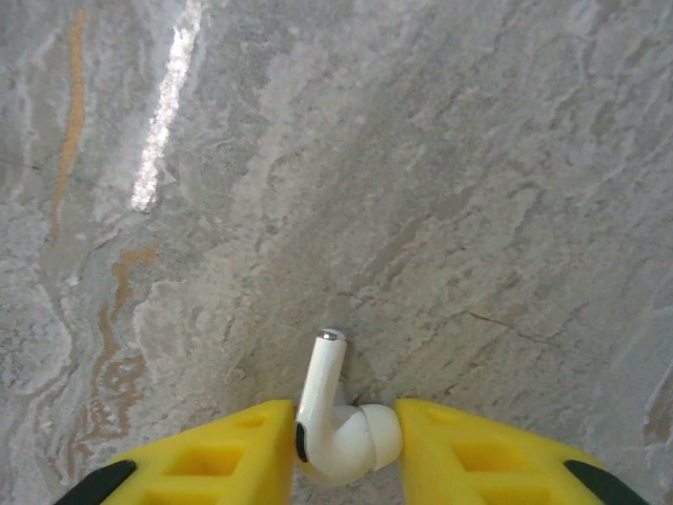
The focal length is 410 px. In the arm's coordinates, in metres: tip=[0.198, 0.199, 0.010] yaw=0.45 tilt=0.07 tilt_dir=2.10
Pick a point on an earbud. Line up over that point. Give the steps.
Earbud: at (342, 433)
Going straight down, the gripper lands at: (342, 408)
Offset right in the picture ~ 0.000 m
Offset up in the picture ~ 0.004 m
Picture right, in the arm's axes = (cos(yaw), sin(yaw)) = (cos(0.45), sin(0.45)) = (0.900, 0.435)
Picture up, in the arm's axes = (-sin(yaw), cos(yaw)) = (-0.435, 0.900)
Move = offset right * picture right + offset up * picture up = 0.000 * (0.900, 0.435) + 0.004 * (-0.435, 0.900) = (-0.002, 0.004) m
Target = tip + move = (0.198, 0.199) + (-0.002, 0.004) = (0.196, 0.203) m
Distance to move = sqrt((-0.002)**2 + 0.004**2) = 0.004 m
Lined up to begin with (within 0.02 m)? 0.004 < 0.02, so yes
